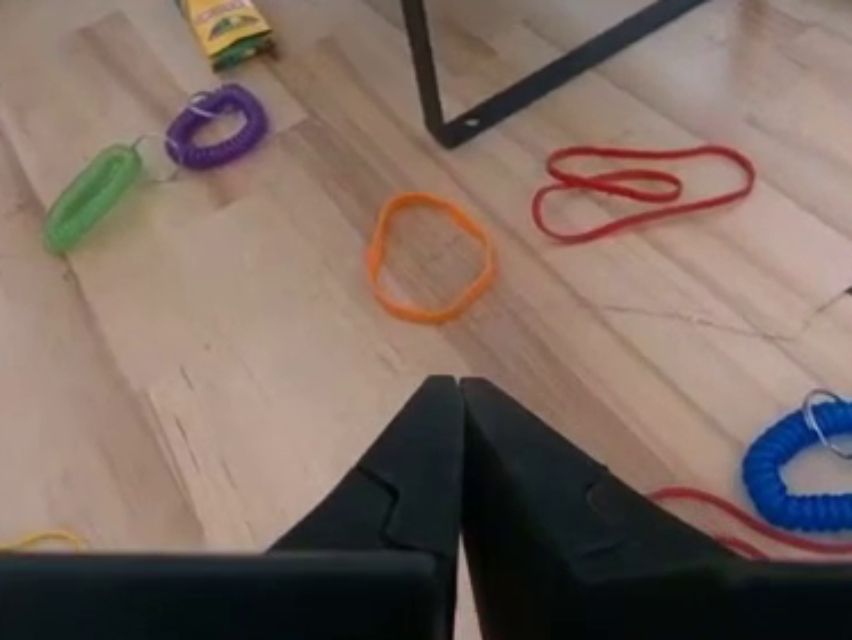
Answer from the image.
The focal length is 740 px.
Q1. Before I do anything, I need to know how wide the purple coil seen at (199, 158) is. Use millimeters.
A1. 52 mm wide.

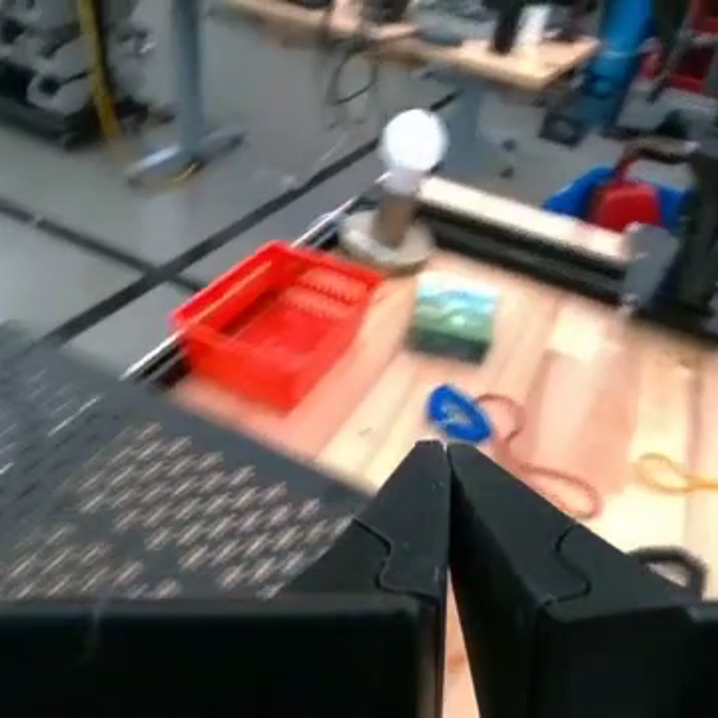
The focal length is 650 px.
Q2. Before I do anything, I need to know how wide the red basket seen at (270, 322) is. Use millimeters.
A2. 120 mm wide.

